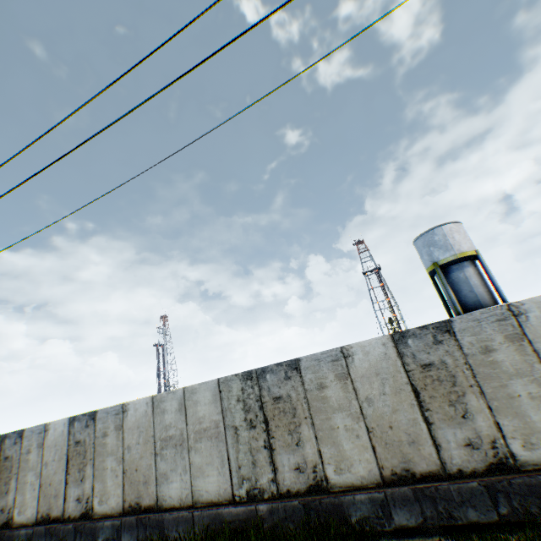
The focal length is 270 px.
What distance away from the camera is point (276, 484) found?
21.3ft

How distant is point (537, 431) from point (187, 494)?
8.13 meters

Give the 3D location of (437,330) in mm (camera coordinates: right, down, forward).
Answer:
(3836, 1369, 6215)

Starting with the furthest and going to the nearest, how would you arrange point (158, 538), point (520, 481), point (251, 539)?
point (158, 538) → point (251, 539) → point (520, 481)

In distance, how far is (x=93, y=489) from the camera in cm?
833

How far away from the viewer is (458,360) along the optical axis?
5.90 metres

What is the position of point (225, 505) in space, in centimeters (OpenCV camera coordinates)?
(-113, 589, 677)

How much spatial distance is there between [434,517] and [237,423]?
463cm

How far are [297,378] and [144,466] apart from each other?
210 inches

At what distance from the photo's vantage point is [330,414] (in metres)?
6.52

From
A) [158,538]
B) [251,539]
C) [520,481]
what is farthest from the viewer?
[158,538]

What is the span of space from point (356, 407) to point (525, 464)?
308 centimetres

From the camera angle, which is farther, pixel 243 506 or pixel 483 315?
pixel 243 506

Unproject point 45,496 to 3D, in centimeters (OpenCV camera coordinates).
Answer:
(-742, 745, 891)

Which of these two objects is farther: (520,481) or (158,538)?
(158,538)

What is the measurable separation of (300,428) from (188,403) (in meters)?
3.44

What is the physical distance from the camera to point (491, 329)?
5.85 m

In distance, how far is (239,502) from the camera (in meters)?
6.70

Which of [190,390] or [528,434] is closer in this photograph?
[528,434]

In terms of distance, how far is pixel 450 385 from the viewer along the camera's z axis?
5.83 m

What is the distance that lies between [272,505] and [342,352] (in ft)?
12.9

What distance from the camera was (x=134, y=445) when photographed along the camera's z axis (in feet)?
27.0

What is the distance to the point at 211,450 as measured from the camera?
24.1ft
